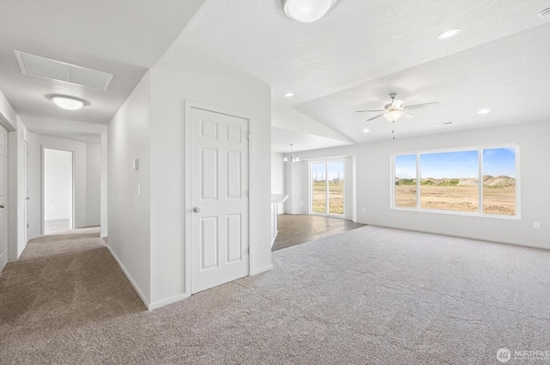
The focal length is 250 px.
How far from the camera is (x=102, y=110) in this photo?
3897mm

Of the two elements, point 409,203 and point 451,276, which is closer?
point 451,276

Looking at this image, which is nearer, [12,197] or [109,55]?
[109,55]

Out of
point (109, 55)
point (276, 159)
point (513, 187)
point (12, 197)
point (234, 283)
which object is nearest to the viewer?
point (109, 55)

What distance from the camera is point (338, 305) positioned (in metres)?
2.51

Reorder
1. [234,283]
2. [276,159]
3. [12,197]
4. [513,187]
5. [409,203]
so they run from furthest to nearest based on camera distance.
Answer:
[276,159]
[409,203]
[513,187]
[12,197]
[234,283]

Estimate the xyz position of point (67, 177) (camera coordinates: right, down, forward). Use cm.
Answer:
(-652, -15, 773)

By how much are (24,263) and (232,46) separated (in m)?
4.45

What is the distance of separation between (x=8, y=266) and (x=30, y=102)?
240cm

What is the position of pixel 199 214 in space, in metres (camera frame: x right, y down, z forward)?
(-0.85, 0.35, 2.75)

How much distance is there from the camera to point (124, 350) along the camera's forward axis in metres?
1.84

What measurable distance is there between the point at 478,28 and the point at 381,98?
2.12m

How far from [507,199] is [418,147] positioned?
2053mm

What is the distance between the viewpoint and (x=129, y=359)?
1.75 m

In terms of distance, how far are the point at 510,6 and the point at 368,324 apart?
9.25 feet

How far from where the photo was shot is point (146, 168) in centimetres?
254

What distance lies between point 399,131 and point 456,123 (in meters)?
1.13

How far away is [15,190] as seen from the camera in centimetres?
386

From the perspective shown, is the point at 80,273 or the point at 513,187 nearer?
the point at 80,273

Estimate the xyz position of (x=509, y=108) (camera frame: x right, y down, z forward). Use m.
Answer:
(4.07, -1.29, 4.23)

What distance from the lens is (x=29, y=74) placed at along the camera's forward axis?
255 cm

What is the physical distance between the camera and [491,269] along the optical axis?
351cm

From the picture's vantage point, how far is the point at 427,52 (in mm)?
2460
